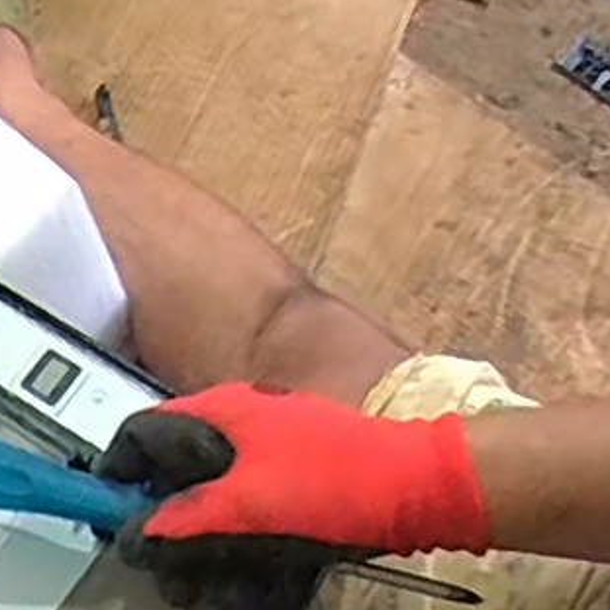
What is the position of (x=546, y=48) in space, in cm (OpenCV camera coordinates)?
(24.3, -26.0, 114.2)

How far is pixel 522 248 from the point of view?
0.98 metres

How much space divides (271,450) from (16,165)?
0.883 ft

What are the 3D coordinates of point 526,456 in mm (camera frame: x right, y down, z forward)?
(87, 59, 460)

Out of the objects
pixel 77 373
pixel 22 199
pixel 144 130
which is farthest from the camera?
pixel 144 130

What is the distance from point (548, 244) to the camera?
985 millimetres

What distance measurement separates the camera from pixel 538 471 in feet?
1.50

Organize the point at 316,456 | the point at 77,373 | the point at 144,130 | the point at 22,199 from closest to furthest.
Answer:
the point at 316,456 → the point at 77,373 → the point at 22,199 → the point at 144,130

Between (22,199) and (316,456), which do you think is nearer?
(316,456)

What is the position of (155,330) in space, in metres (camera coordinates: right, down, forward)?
(-0.103, 0.017, 0.782)

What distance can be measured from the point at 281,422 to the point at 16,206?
0.800 ft

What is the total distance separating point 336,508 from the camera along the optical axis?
0.45 metres

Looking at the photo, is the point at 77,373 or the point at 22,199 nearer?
the point at 77,373

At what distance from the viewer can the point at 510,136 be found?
3.433ft

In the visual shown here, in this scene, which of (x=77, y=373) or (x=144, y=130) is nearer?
(x=77, y=373)

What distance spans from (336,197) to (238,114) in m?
0.12

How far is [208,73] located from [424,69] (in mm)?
212

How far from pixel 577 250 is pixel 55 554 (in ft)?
1.97

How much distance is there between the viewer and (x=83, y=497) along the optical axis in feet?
1.58

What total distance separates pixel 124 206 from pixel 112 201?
0.038 feet

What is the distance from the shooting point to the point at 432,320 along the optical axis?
37.61 inches

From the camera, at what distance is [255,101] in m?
1.02

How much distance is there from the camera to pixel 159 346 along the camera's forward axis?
778mm
